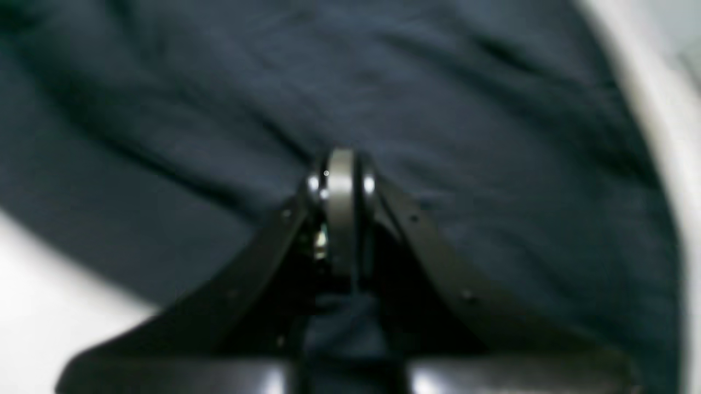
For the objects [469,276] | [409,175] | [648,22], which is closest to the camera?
[469,276]

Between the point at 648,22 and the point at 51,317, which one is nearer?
the point at 51,317

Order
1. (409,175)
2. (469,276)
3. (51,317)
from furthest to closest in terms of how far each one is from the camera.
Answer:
(409,175) > (51,317) > (469,276)

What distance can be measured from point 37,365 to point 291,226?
96 mm

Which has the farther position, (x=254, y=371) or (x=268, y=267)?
(x=268, y=267)

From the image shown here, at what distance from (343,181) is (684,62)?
0.47m

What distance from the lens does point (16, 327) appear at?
3.64 inches

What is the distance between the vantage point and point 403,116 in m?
0.17

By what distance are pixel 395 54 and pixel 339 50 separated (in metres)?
0.03

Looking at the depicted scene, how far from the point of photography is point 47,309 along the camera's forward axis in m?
0.10

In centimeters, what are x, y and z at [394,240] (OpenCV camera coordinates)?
(1.1, 1.1, 7.9)

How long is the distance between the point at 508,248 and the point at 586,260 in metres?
0.06

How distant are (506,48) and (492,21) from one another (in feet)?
0.07

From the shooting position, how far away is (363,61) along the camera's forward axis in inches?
6.42

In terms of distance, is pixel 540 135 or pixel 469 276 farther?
pixel 540 135

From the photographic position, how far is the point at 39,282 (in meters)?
0.10

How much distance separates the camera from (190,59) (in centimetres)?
13.4

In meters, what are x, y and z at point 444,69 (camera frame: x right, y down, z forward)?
(0.056, -0.077, 0.182)

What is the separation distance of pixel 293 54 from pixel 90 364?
146 millimetres

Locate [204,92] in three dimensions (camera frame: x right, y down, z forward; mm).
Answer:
(-65, -47, 133)

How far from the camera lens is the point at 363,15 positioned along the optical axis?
0.17 meters

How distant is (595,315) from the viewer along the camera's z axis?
184 mm

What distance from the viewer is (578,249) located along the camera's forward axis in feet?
0.63
